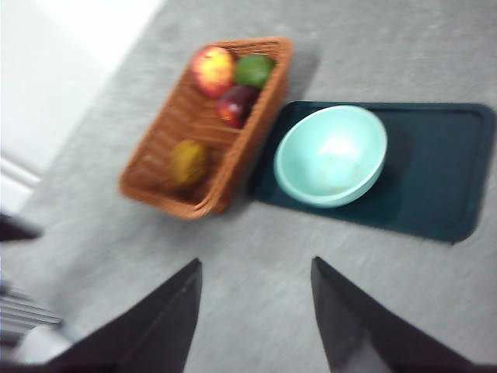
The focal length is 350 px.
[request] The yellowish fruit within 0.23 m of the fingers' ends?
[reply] nope
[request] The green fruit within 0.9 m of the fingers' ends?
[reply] yep
